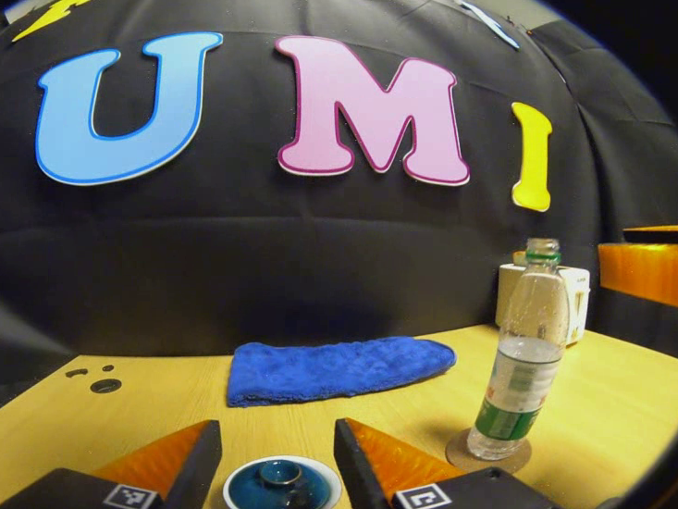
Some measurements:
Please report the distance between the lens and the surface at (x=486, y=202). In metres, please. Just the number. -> 0.535
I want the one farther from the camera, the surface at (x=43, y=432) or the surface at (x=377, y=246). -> surface at (x=377, y=246)
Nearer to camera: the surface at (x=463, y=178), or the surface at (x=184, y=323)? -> surface at (x=184, y=323)
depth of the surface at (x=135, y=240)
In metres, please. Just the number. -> 0.357
